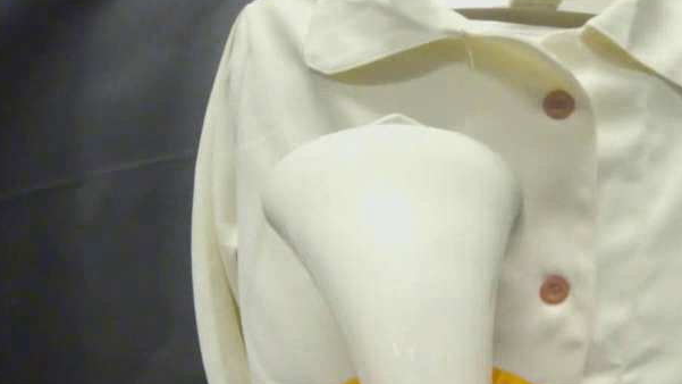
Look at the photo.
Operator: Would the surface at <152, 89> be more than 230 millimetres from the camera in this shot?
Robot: Yes
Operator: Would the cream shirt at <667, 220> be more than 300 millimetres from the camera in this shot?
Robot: No
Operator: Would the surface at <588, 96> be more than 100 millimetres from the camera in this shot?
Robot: Yes
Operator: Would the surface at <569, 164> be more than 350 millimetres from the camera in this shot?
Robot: No
